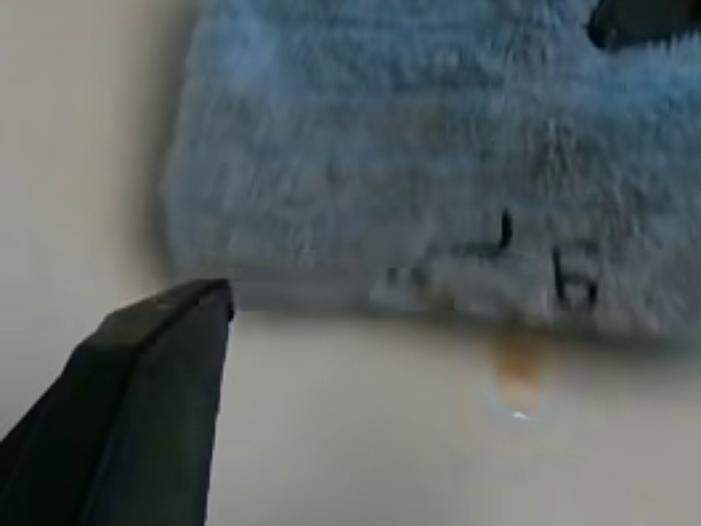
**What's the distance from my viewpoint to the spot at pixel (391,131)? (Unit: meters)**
0.225m

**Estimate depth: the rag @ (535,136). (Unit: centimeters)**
21.8cm

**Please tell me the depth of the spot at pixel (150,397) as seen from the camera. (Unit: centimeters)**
9.8cm

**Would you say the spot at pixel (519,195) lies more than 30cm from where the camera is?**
No

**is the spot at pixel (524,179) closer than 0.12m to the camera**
No

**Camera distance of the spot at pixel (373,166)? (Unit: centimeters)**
22.6cm

